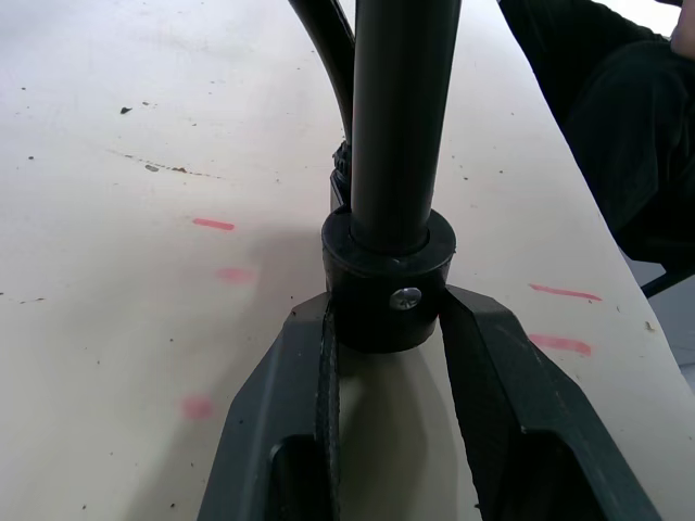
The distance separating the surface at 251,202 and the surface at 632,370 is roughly 11.8 centimeters.
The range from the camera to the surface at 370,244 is 8.3 centimeters.
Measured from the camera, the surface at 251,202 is 13.5 centimeters away.
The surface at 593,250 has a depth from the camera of 14.6 centimeters.
